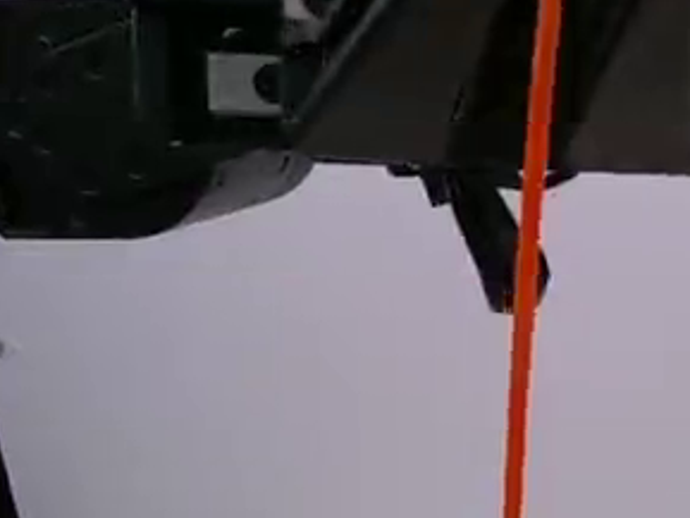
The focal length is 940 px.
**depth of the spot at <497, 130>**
12.5cm

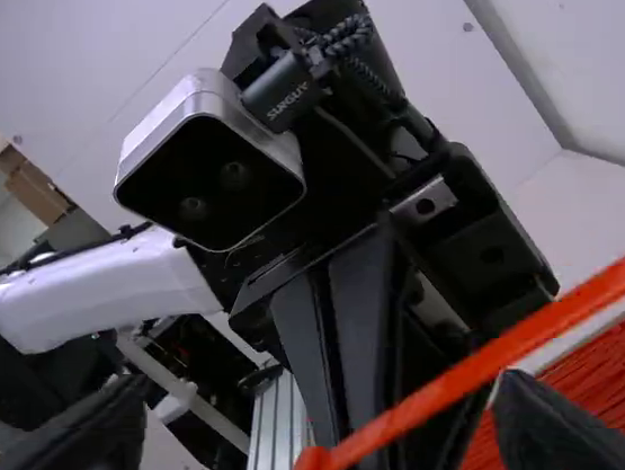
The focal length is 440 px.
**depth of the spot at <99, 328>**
29.8cm

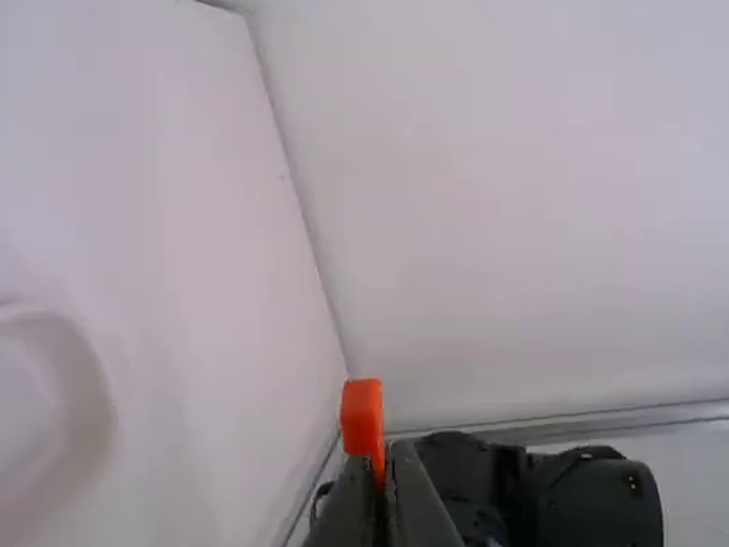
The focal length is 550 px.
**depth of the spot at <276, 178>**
88.4cm

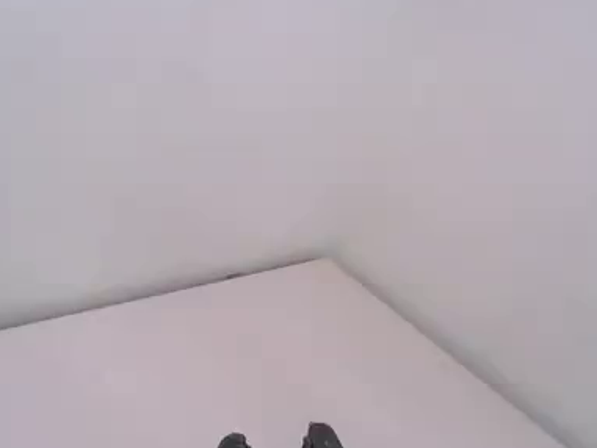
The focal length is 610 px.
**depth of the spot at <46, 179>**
53.3cm

